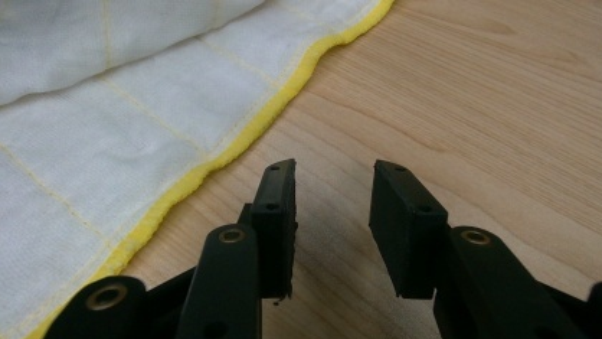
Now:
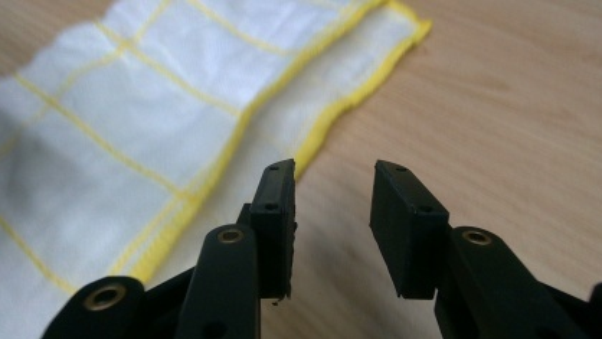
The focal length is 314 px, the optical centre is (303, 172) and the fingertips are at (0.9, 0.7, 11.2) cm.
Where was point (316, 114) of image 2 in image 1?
[305, 47]
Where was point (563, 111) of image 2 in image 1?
[571, 55]
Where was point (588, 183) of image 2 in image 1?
[596, 126]
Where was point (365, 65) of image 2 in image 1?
[360, 4]
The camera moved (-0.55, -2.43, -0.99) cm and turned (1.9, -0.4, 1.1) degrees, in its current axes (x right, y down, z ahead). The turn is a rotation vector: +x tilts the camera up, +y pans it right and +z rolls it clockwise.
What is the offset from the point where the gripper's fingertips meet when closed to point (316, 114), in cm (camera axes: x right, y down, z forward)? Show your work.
Match in image 1: (305, 47)
Lens distortion: small
Corrected for the turn = (305, 47) rotated by (-1.9, 0.4, -1.1) degrees = (305, 59)
Parallax in y = 59 - 114 = -55 px
Pixels from centre = 59 - 172 = -113 px
Depth = (focal length * move down - pixels from centre * move ahead) / parallax = (314 * (-2.43) - (-113) * (-0.99)) / (-55) = (-763.02 - 111.87) / (-55) = -874.89 / (-55) = 15.9 cm
Right of the camera = (x - centre x) * depth / focal length = (316 - 303) * 15.9 / 314 = 0.7 cm
Down from the camera = (y - centre y) * depth / focal length = (114 - 172) * 15.9 / 314 = -2.9 cm
Offset = (right, down, depth) - fingertips = (0.7, -2.9, 15.9) - (0.9, 0.7, 11.2) = (-0.2, -3.6, 4.7) cm
Between the fingers? no
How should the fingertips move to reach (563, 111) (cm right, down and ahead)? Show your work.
Match in image 1: (571, 55)
Lens distortion: small
Corrected for the turn = (571, 55) rotated by (-1.9, 0.4, -1.1) degrees = (569, 61)
Parallax in y = 61 - 111 = -50 px
Pixels from centre = 61 - 172 = -111 px
Depth = (focal length * move down - pixels from centre * move ahead) / parallax = (314 * (-2.43) - (-111) * (-0.99)) / (-50) = (-763.02 - 109.89) / (-50) = -872.91 / (-50) = 17.5 cm
Right of the camera: about 14.7 cm
Down from the camera: about -3.4 cm
Offset = (right, down, depth) - fingertips = (14.7, -3.4, 17.5) - (0.9, 0.7, 11.2) = (13.8, -4.1, 6.3) cm
Between the fingers? no
